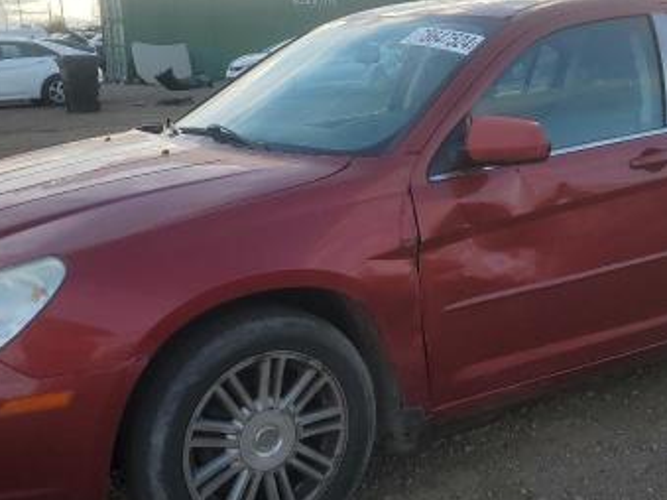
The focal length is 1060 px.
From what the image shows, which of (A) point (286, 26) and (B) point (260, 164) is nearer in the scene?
(B) point (260, 164)

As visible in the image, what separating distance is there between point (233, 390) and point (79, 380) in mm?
467

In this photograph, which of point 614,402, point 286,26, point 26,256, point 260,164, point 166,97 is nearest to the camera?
point 26,256

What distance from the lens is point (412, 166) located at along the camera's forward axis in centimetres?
330

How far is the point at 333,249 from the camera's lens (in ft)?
10.3

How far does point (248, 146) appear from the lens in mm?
3720

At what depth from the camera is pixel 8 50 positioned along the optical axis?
21757 mm

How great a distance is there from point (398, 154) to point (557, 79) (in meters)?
0.80

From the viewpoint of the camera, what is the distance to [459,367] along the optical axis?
3448 millimetres

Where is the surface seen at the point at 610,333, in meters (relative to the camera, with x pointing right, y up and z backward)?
(1.01, -0.30, -3.79)

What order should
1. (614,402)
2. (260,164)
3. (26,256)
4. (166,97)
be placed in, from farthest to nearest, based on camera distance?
(166,97), (614,402), (260,164), (26,256)

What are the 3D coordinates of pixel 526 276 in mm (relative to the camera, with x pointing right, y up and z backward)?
(644, -89, -3504)

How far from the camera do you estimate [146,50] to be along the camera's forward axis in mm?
32593

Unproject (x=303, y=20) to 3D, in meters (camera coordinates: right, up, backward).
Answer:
(-0.95, 7.49, -34.76)

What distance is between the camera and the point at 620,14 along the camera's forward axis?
155 inches

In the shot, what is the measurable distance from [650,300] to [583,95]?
793 mm

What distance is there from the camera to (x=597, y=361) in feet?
12.4

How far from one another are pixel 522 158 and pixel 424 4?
1300 millimetres

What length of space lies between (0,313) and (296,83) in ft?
5.60

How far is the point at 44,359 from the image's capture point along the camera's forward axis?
276 cm

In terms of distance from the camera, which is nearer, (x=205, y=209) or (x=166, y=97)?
(x=205, y=209)

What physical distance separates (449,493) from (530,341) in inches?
23.0
